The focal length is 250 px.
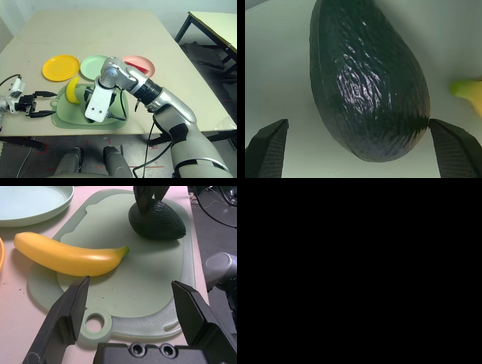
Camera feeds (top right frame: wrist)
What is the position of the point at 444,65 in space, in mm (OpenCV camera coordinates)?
(53, -15, 171)

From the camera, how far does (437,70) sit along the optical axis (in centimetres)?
17.1

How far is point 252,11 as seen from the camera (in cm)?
13.0

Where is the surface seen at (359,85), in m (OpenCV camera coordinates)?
(-0.002, -0.001, 0.108)

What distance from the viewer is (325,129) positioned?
0.16 m

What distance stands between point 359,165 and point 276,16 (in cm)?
11.4

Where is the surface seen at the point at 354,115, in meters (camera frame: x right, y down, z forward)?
(-0.004, 0.012, 0.110)

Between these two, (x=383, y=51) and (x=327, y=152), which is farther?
(x=327, y=152)

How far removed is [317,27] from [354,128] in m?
0.05

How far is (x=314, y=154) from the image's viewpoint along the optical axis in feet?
0.54

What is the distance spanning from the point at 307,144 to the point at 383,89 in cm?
8.0

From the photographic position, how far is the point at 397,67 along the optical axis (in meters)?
0.11

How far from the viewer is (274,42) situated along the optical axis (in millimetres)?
138

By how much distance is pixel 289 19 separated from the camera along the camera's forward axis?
5.39 inches

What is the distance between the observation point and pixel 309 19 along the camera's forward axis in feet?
0.46

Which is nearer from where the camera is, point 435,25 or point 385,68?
point 385,68

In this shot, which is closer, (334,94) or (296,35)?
(334,94)

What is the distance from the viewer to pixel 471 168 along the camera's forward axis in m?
0.09

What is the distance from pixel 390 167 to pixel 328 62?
109 mm

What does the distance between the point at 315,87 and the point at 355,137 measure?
0.03m

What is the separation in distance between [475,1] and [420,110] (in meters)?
0.09
